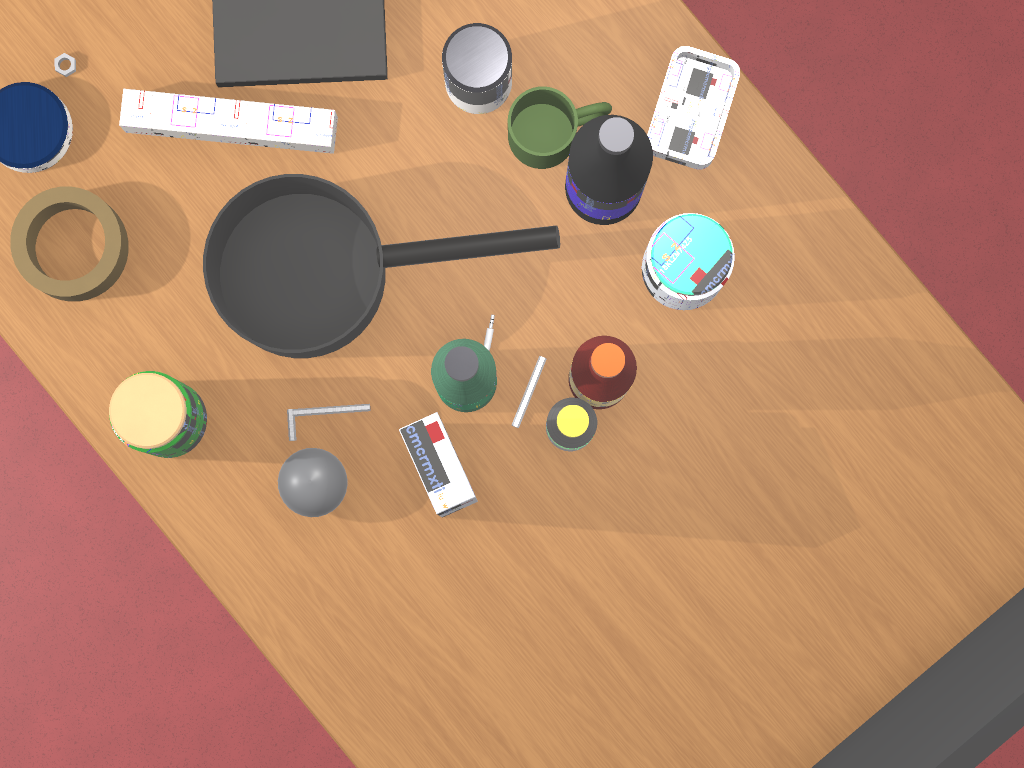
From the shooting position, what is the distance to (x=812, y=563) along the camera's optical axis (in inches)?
95.20

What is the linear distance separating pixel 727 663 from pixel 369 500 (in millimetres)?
381

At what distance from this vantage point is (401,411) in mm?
2428

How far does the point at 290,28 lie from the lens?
7.975 ft

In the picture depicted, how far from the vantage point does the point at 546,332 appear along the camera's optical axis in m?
2.434

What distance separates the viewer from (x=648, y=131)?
95.12 inches

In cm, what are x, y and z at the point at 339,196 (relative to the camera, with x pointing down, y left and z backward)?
(-18.0, 16.6, -239.2)

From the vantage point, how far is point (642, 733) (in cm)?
240.7

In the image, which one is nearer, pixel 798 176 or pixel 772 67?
pixel 798 176

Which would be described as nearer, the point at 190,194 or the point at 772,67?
the point at 190,194

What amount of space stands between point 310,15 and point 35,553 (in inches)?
41.66

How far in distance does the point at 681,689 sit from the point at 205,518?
0.491 metres

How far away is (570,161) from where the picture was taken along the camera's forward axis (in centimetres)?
225.7

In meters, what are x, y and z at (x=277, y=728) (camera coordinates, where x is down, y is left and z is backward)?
(0.442, 0.301, -3.197)

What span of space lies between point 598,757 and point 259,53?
75.9 cm

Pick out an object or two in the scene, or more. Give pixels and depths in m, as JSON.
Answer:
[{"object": "bottle", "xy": [602, 371], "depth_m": 2.199}, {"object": "box", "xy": [228, 121], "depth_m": 2.405}]

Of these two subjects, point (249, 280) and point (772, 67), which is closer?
point (249, 280)

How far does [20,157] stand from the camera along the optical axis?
7.909ft
